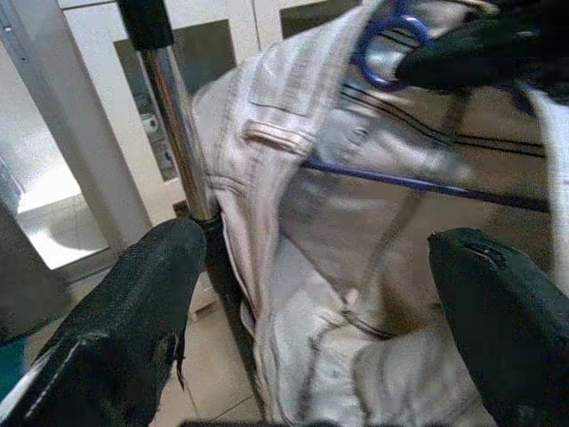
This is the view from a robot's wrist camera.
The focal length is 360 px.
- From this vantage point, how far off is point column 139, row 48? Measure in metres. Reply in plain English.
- Looking through the camera, point column 139, row 48 is about 0.197 m away.
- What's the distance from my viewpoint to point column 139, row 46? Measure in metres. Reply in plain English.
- Point column 139, row 46 is at a depth of 0.196 m.
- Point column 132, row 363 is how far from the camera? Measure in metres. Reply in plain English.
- Point column 132, row 363 sits 0.064 m from the camera.
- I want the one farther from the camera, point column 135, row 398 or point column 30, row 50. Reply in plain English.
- Between point column 135, row 398 and point column 30, row 50, the more distant from the lens is point column 30, row 50.
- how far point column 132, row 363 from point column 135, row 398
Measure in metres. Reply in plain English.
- Taking depth into account, point column 132, row 363 and point column 135, row 398 are 0.008 m apart.
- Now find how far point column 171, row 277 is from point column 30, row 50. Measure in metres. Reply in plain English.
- The segment joining point column 30, row 50 and point column 171, row 277 has a length of 1.108 m.
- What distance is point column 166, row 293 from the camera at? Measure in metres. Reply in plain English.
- From where the picture was taken, point column 166, row 293 is about 0.074 m away.
